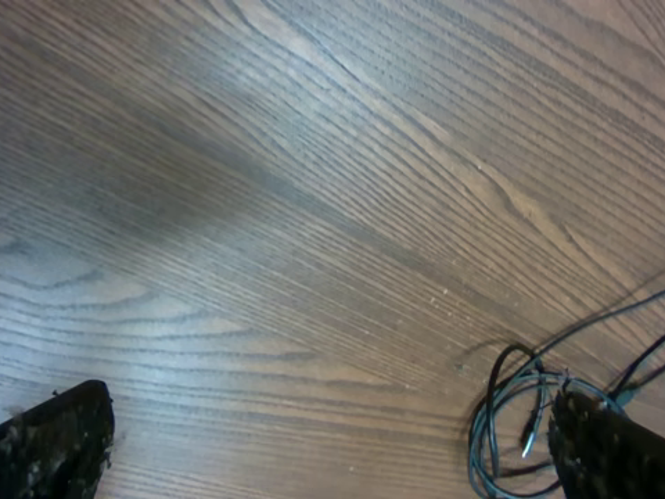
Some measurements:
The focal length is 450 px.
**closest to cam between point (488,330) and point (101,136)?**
Point (101,136)

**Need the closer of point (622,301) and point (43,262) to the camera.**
Point (43,262)

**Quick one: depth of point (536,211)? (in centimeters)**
31cm

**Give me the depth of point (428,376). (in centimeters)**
34cm

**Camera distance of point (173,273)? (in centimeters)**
25cm

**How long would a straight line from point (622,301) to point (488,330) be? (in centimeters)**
13cm

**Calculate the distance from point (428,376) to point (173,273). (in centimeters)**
20cm

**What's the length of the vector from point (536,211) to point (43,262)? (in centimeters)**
30cm

